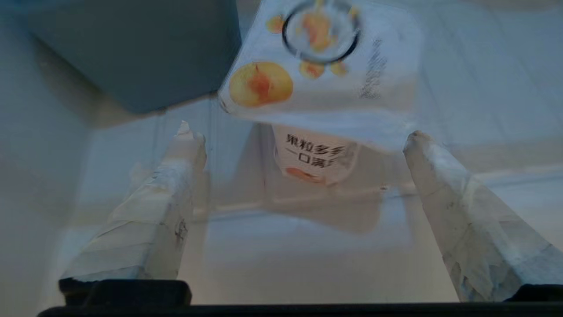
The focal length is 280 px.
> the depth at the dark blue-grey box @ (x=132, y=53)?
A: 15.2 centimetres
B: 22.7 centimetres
A
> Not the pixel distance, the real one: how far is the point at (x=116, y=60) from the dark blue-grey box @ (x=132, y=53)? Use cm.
1.1 centimetres.
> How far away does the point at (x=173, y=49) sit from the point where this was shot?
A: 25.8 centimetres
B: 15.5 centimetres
B
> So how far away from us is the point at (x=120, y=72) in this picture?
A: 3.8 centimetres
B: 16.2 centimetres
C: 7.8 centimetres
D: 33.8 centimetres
B
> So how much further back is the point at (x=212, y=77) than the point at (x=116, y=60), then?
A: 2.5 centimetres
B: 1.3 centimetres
A
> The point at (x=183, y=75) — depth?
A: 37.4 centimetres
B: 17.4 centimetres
B
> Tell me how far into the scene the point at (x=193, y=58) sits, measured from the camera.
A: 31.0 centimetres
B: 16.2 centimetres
B
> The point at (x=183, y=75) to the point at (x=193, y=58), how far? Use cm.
1.7 centimetres.
